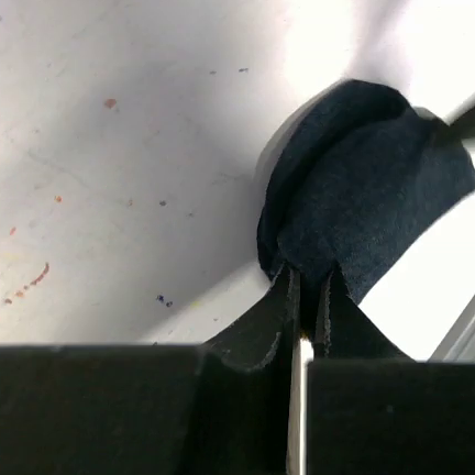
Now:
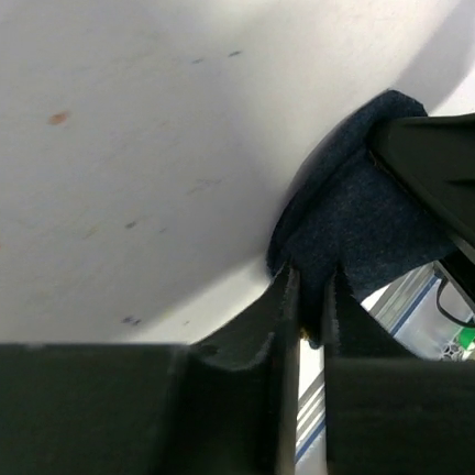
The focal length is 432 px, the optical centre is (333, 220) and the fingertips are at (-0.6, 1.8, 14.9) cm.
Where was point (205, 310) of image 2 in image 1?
[233, 309]
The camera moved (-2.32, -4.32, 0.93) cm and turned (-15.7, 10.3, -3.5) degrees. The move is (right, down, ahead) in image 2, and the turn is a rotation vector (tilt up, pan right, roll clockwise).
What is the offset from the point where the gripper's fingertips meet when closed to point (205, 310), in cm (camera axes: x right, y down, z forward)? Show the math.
Same point in image 1: (233, 309)
Lens distortion: small
With the camera's turn undone = (233, 309) rotated by (15.7, -10.3, 3.5) degrees = (147, 182)
Parallax in y = 182 - 310 = -128 px
Pixels from centre = 182 - 220 = -38 px
Depth = (focal length × move down - pixels from centre × move ahead) / parallax = (432 × (-4.32) - (-38) × 0.93) / (-128) = (-1866.24 - (-35.34)) / (-128) = -1830.9 / (-128) = 14.3 cm
Right of the camera = (x - centre x) × depth / focal length = (205 - 333) × 14.3 / 432 = -4.2 cm
Down from the camera = (y - centre y) × depth / focal length = (310 - 220) × 14.3 / 432 = 3.0 cm
From the fingertips = (right, down, depth) - fingertips = (-4.2, 3.0, 14.3) - (-0.6, 1.8, 14.9) = (-3.6, 1.2, -0.6) cm
Would closing now pinch that exact spot? maybe
